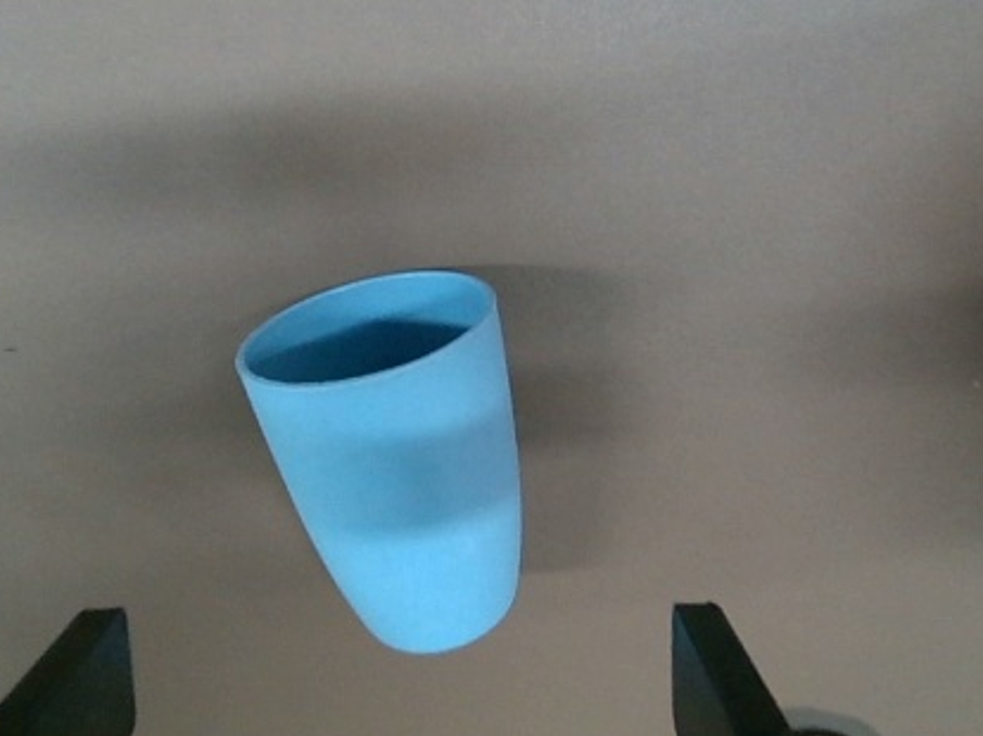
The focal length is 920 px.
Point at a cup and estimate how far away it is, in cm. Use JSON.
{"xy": [376, 385], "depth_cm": 25.3}
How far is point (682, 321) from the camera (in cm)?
30.7
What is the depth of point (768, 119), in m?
0.285
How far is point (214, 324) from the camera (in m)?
0.317
